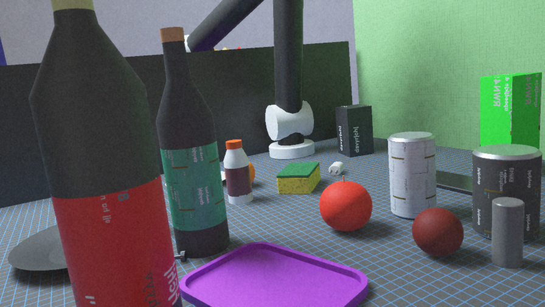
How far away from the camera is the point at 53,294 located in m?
0.47

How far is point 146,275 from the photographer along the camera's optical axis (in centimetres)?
31.8

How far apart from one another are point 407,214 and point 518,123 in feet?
1.00

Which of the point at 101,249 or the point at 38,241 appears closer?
the point at 101,249

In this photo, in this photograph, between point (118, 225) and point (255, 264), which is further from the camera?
point (255, 264)

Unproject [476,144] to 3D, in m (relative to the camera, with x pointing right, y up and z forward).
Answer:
(0.521, 0.023, 0.986)

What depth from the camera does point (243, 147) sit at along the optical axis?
1139mm

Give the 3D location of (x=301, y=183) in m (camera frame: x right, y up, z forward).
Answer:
(0.055, -0.057, 0.734)

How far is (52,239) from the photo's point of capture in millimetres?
617

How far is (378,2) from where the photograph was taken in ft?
3.89

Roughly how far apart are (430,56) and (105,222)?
1.00 meters

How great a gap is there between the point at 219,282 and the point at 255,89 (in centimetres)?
76.5

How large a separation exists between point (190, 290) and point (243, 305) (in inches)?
2.56

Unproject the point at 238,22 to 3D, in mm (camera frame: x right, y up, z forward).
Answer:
(-93, 360, 1067)

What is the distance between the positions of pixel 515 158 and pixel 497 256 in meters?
0.11

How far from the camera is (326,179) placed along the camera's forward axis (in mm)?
819

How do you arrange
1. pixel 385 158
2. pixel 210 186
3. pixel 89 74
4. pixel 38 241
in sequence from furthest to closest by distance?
1. pixel 385 158
2. pixel 38 241
3. pixel 210 186
4. pixel 89 74

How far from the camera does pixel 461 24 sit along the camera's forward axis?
96.0cm

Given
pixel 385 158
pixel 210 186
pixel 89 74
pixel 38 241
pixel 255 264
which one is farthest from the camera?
pixel 385 158

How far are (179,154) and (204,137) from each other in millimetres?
38

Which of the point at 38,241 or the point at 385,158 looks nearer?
the point at 38,241

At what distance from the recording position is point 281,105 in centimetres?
103.0

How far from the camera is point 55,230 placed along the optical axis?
63.8cm
